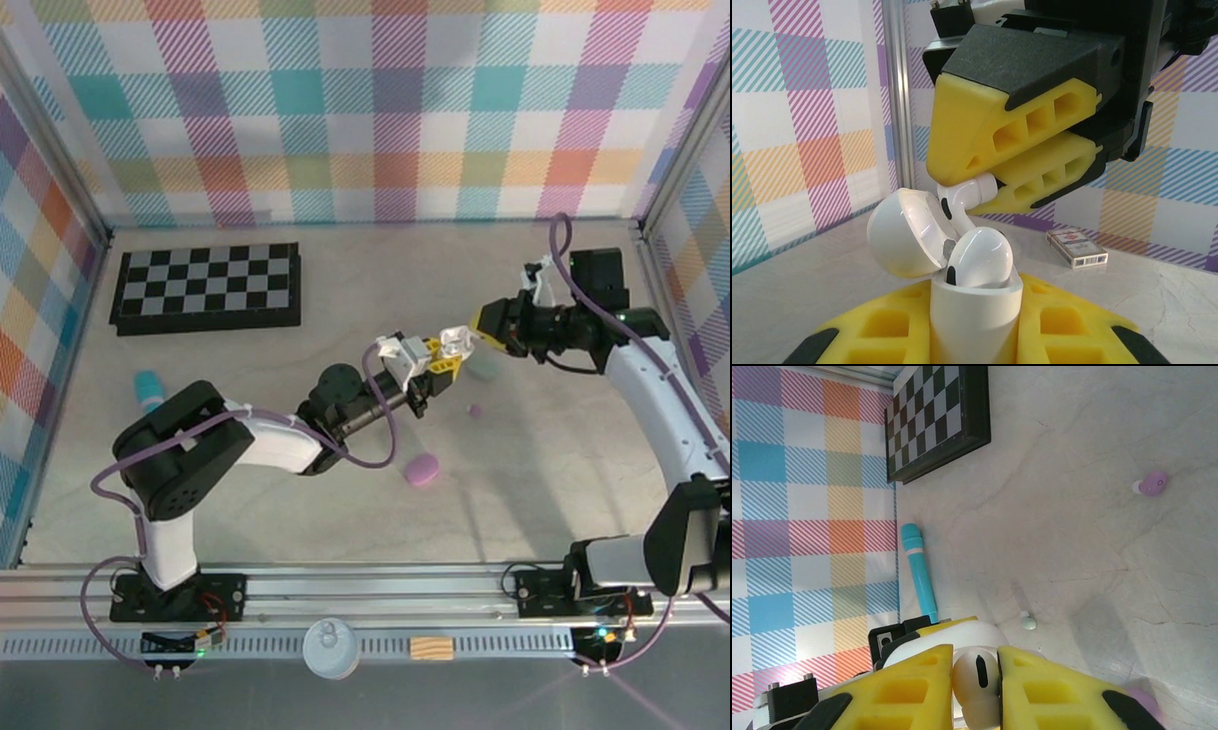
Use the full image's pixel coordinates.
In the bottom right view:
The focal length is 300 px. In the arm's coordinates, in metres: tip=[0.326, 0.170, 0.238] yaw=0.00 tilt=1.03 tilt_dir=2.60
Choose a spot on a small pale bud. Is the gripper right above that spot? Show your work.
Small pale bud: pixel (1028, 622)
Where the gripper would land: (976, 661)
Gap right in the image ≈ -0.200 m (measured parallel to the ground, though from here the point appears right of the landing spot)
Gap up in the image ≈ -0.061 m (measured parallel to the ground, though from here the point appears above the landing spot)
Image right, in the arm's axes = (cos(yaw), sin(yaw)) = (cos(0.00), sin(0.00)) = (1.000, 0.000)
Image up, in the arm's axes = (-sin(yaw), cos(yaw)) = (0.000, 1.000)
Move = gap right × image right + gap up × image up = -0.200 × (1.000, 0.000) + (-0.061) × (0.000, 1.000) = (-0.200, -0.061) m
Target = tip + move = (0.326, 0.170) + (-0.200, -0.061) = (0.126, 0.109) m
Distance to move = √((-0.200)² + (-0.061)²) = 0.209 m
Lined up (within 0.02 m)? 0.209 ≥ 0.02, so no
